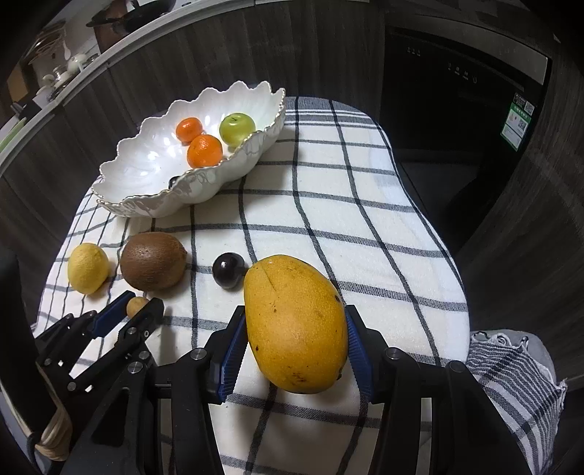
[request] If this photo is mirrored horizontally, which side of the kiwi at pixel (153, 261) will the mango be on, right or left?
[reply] Left
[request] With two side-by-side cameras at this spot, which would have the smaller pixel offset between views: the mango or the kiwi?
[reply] The kiwi
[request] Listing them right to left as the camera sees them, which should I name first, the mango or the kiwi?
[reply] The mango
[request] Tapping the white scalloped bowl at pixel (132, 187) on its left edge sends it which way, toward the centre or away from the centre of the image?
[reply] Toward the centre
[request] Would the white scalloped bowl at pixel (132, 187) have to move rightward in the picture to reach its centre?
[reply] Yes
